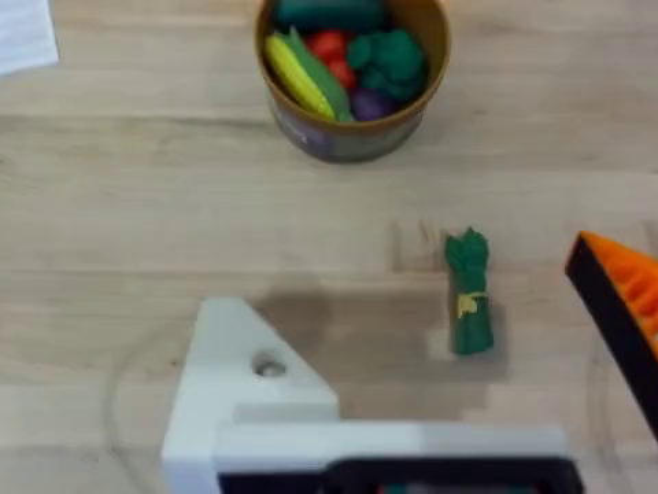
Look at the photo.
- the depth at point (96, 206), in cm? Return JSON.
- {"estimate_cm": 43.8}
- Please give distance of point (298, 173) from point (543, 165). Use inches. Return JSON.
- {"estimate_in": 8.9}
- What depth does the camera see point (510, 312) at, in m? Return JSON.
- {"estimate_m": 0.418}
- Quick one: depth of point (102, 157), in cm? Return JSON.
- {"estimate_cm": 45.1}
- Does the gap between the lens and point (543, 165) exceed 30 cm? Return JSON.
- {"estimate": true}
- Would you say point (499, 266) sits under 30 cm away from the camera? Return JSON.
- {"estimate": false}
